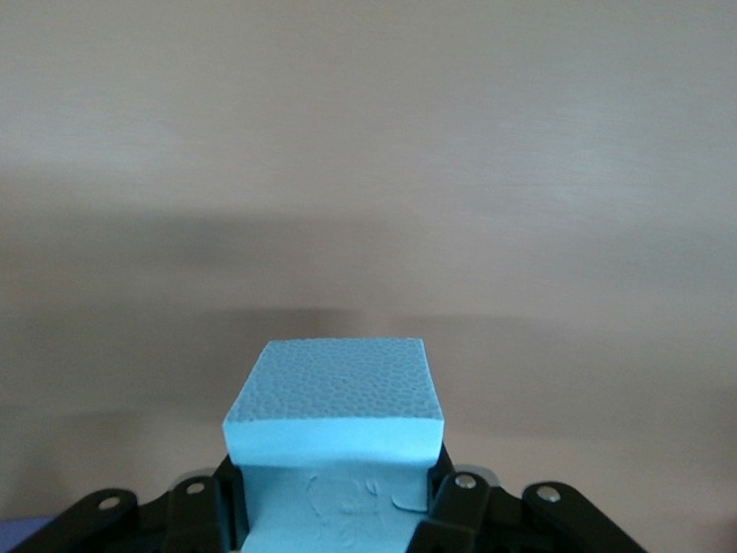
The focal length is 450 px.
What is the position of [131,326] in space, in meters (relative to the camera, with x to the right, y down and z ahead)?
(-0.143, 0.029, 0.264)

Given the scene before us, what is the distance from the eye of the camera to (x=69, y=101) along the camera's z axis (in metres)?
0.24

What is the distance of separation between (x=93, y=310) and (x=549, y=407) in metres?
0.28

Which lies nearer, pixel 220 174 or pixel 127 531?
pixel 127 531

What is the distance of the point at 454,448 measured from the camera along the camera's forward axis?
0.885 feet

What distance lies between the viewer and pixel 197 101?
24.1cm

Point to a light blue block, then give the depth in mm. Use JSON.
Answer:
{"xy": [334, 409], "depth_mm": 117}

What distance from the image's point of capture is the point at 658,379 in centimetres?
25.7

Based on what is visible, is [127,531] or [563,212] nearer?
[127,531]

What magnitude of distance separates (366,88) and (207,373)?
0.617 ft

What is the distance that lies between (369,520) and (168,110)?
22.8cm

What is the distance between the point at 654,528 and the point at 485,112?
271 mm

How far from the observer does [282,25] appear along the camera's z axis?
9.12 inches

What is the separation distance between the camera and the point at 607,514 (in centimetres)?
27.3

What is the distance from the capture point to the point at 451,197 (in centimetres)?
24.4

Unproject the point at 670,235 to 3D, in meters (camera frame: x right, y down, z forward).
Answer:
(0.164, -0.023, 0.242)

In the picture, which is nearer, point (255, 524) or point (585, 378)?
point (255, 524)

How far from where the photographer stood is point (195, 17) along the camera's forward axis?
0.764 ft
